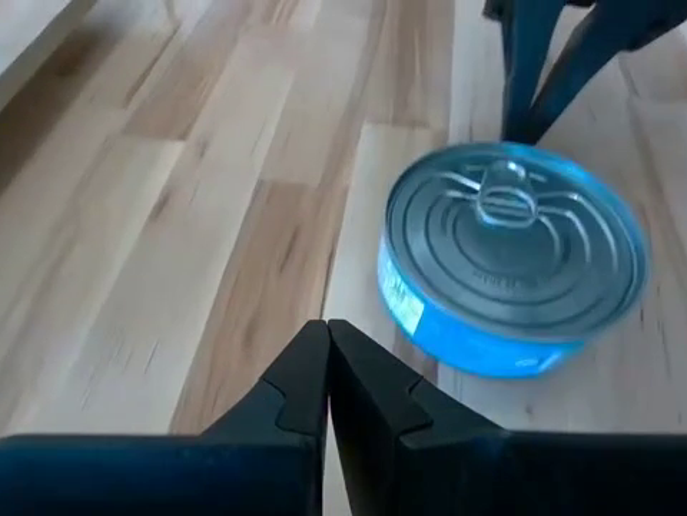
Dragging the silver-lidded tin at (513, 252) to the left in the image: toward the centre or away from the centre? Format: JSON Answer: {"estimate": "toward the centre"}
If the two vertical halves of the frame changed places, would the silver-lidded tin at (513, 252) be found to the left of the centre line? Format: JSON Answer: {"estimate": "yes"}
